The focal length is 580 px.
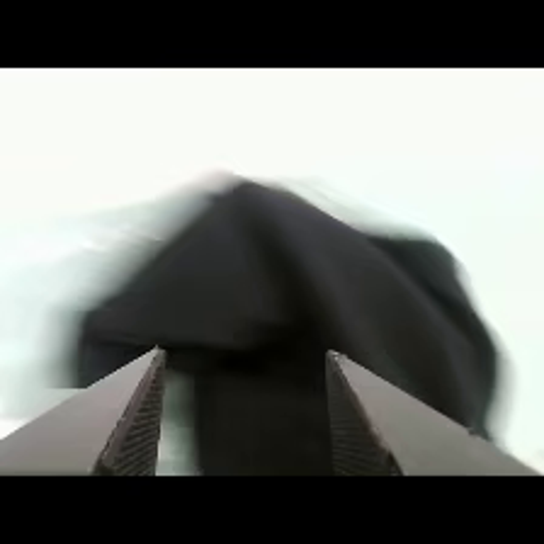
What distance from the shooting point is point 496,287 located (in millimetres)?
481

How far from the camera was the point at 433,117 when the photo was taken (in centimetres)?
44.0

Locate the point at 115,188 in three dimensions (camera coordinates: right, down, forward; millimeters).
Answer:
(-77, -52, 326)

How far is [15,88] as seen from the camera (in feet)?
0.978

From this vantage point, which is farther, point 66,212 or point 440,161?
point 440,161

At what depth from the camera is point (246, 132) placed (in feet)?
1.194

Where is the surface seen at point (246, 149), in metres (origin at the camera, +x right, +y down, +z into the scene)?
(-0.004, -0.083, 0.365)

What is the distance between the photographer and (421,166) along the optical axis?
43.6cm

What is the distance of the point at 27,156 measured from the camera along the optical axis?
30.3 centimetres

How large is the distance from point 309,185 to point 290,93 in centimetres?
6.1

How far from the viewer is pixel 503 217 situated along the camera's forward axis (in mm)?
482

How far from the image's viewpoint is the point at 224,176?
0.358 metres

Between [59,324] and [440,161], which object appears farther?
[440,161]

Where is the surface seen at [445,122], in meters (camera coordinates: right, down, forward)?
(0.147, -0.122, 0.446)

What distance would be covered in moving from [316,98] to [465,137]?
14.2cm

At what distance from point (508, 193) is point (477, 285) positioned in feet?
0.277

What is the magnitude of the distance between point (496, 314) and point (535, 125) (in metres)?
0.166

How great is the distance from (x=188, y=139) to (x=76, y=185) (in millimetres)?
72

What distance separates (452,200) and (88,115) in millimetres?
281

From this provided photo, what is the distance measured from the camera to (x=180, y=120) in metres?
0.342
